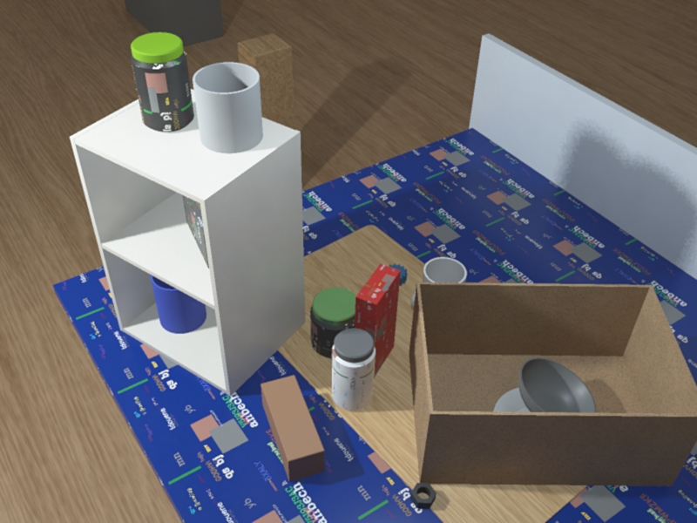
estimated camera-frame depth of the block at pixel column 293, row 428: 113.6 cm.
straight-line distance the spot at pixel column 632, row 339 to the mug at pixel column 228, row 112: 77.1 cm.
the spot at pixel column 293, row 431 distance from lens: 113.2 cm.
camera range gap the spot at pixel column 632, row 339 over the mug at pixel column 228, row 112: 26.1 cm.
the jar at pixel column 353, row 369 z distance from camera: 115.5 cm.
